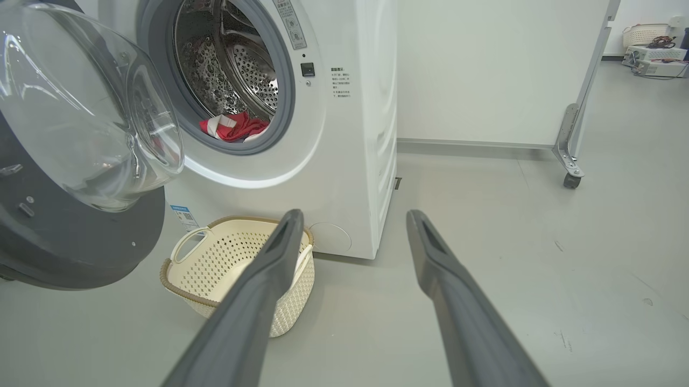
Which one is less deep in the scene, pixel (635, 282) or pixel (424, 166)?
Pixel (635, 282) is in front.
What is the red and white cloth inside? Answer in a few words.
The washing machine drum
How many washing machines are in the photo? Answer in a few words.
One washing machine
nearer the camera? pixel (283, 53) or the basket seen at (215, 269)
Pixel (283, 53) sits closer.
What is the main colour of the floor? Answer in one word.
Grey
